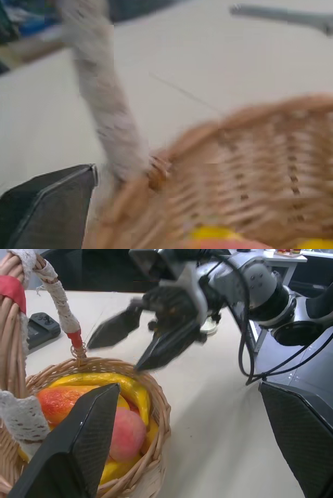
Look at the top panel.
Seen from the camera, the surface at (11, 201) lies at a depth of 2.9 in.
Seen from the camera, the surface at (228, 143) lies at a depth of 9.0 in.
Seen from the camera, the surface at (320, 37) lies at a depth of 21.9 in.
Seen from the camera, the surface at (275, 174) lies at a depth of 9.8 in.
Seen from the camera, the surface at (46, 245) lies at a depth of 2.9 in.
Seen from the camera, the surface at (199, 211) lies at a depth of 9.0 in.
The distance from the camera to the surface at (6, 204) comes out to 2.9 in.
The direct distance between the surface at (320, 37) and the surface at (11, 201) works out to 21.6 in.
